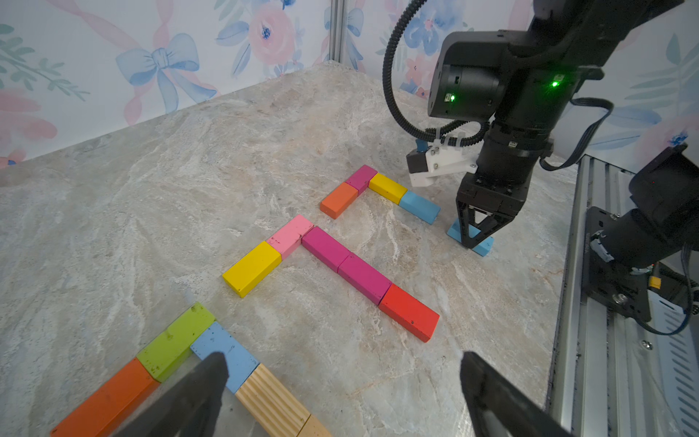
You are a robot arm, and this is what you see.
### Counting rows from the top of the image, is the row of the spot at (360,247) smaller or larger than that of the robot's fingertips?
Smaller.

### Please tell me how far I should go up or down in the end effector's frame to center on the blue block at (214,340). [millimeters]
Down: 109 millimetres.

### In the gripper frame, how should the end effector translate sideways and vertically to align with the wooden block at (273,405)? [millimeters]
Left: 59 millimetres, down: 132 millimetres.

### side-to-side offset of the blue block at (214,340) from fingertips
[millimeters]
Left: 122 millimetres.

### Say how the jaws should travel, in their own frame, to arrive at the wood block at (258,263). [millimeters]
Left: 100 millimetres, down: 80 millimetres, forward: 171 millimetres.

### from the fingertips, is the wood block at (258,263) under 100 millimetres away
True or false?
False.

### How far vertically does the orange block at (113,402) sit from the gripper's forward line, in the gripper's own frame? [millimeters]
Down: 121 millimetres.

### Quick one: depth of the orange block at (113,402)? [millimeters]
Approx. 195 millimetres.

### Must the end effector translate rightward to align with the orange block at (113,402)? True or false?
False.

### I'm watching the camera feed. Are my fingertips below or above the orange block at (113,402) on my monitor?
Above.

